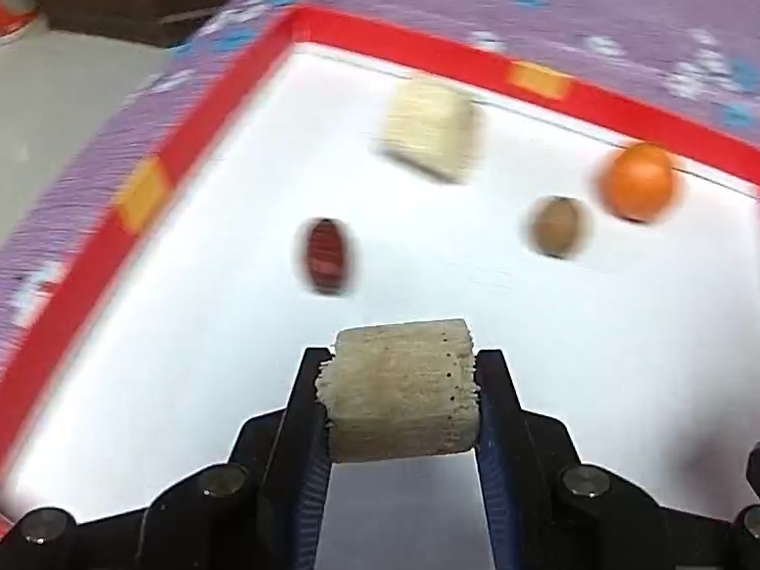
(1) Not the length, the width: how wide is the pale chunk?
Solution: 27 millimetres
(2) How far is the pale chunk from me, looking through this camera?
Solution: 100 millimetres
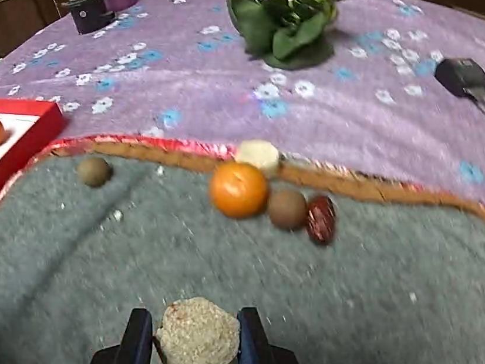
(3) Not the length, the width: how wide is the brown round fruit?
Solution: 24 millimetres
(4) How far is the red date from me, looking through this camera?
Solution: 193 millimetres
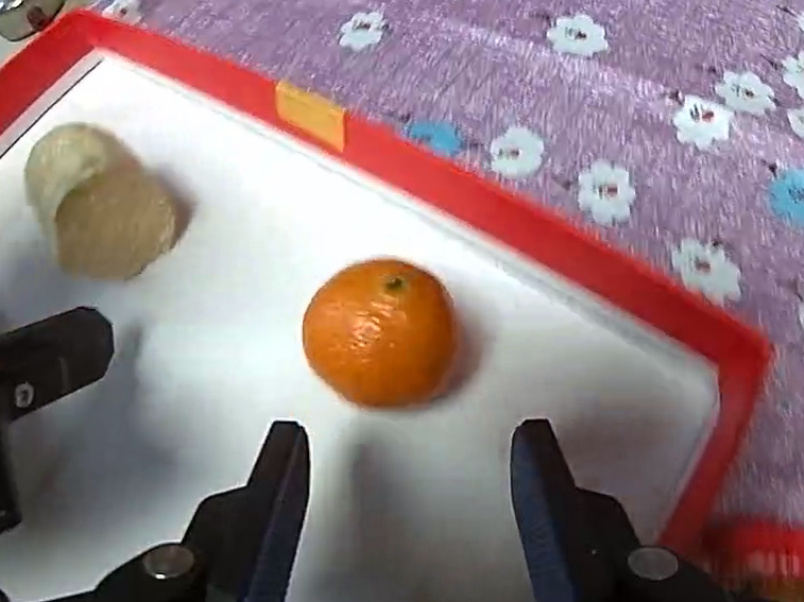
(5) Not the length, the width: how wide is the orange?
Solution: 34 millimetres
(6) How far is the purple flowered cloth from me, looking through this camera?
Solution: 225 millimetres
